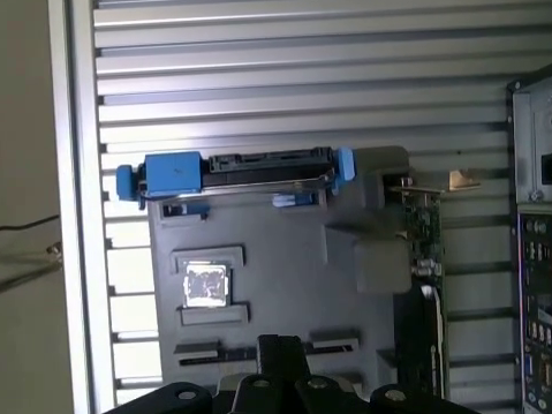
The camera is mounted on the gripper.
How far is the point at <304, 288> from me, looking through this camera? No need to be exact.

The depth is 15 in.

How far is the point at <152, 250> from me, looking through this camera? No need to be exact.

The depth is 14 in.

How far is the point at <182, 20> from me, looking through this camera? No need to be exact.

The depth is 15 in.

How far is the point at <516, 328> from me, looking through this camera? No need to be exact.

The depth is 15 in.

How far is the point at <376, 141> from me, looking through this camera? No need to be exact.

The depth is 15 in.

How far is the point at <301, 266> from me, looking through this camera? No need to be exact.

The depth is 15 in.

